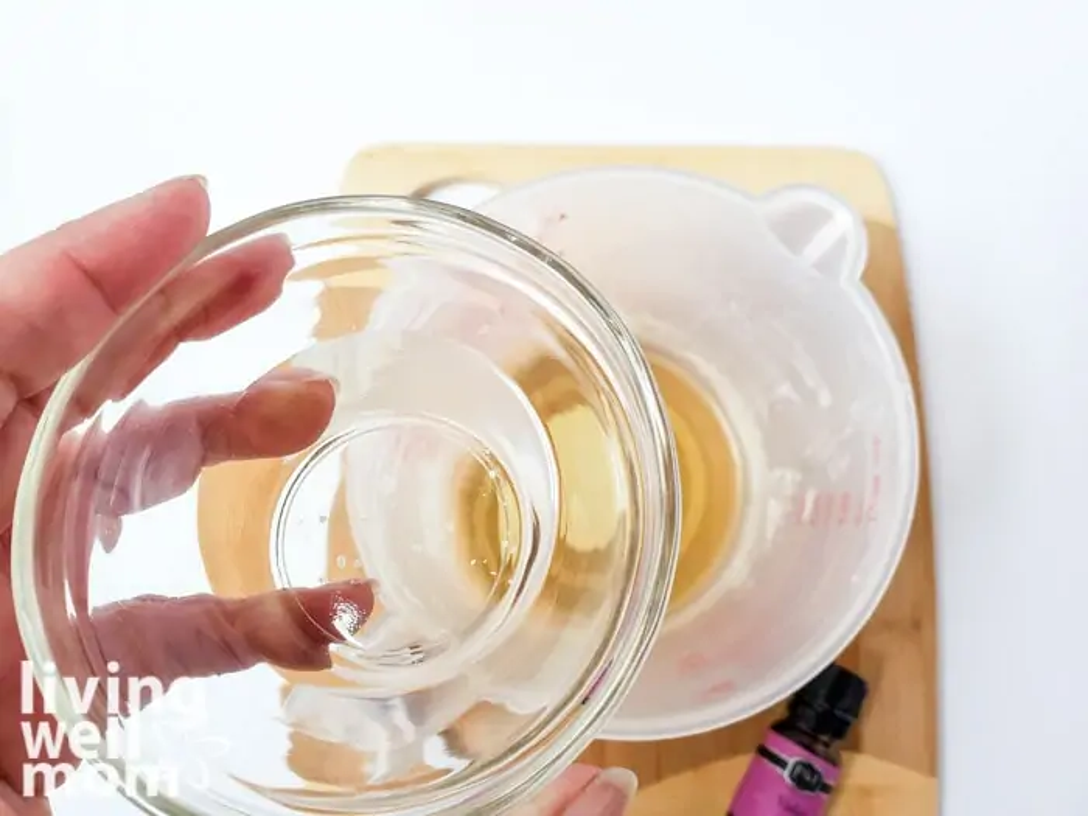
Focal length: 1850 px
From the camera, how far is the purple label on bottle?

0.453 m.

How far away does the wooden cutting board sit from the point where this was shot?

0.467 m.

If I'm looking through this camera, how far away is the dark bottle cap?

0.451 m.

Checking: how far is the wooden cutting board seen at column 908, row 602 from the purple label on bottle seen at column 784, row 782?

0.056 m.

